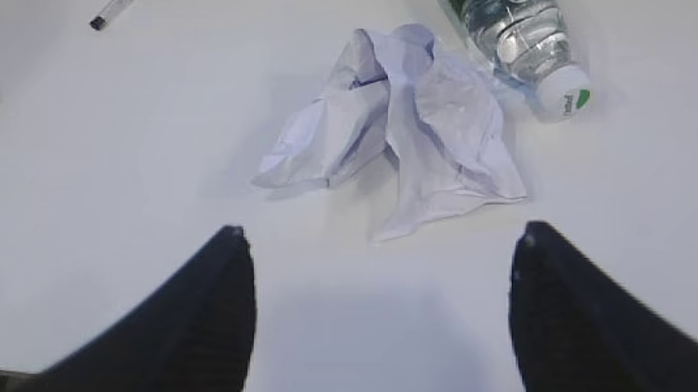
(1) Say whether the arm needs to shift left or right to align with the crumpled waste paper at pixel (x=401, y=120).
Solution: Right.
(2) How far is it, along the gripper's heading, from the fingertips to the crumpled waste paper at pixel (x=401, y=120)?
Solution: 23.0 centimeters.
